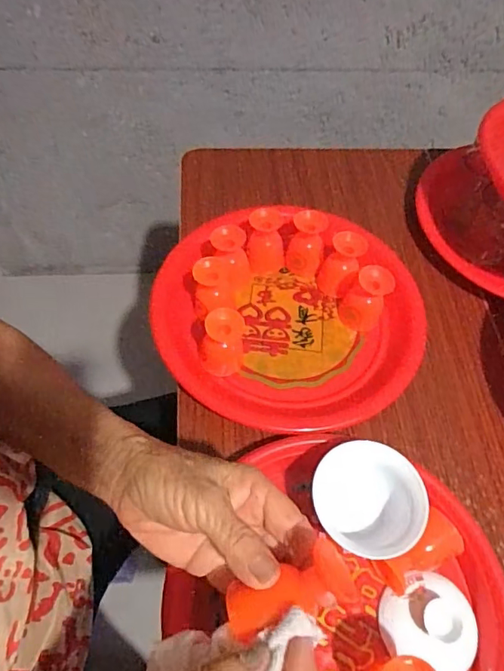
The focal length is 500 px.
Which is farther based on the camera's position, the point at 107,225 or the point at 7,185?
the point at 107,225

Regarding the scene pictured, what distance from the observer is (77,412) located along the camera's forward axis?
335 mm

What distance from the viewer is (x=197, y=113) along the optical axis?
0.887 m

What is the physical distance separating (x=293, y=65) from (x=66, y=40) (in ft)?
1.163

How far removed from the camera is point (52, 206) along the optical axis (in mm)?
1025

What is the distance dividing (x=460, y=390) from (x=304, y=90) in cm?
61.7

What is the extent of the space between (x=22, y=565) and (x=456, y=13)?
919 millimetres

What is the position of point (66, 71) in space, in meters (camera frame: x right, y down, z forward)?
(-0.293, -0.416, 0.792)

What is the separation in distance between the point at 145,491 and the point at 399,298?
0.327 m

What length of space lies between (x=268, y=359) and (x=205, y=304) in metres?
0.082

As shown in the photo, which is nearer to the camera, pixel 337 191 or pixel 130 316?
pixel 337 191

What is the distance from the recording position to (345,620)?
36.5cm

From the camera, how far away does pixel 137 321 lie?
1.250m

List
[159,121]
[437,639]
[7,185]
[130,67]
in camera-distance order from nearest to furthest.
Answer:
[437,639] → [130,67] → [159,121] → [7,185]

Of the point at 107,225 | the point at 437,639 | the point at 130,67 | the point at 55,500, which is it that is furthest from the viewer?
the point at 107,225

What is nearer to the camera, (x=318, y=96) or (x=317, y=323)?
(x=317, y=323)

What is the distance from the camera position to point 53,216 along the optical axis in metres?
1.047

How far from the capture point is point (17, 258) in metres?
1.140

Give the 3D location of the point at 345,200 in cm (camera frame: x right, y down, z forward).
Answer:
(12.0, -17.4, 64.8)

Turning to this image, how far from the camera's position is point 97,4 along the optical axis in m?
0.728

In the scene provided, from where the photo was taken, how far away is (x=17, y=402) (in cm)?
34.8

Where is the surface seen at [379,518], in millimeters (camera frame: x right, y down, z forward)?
(101, 144, 397)

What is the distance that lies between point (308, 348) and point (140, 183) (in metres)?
0.657
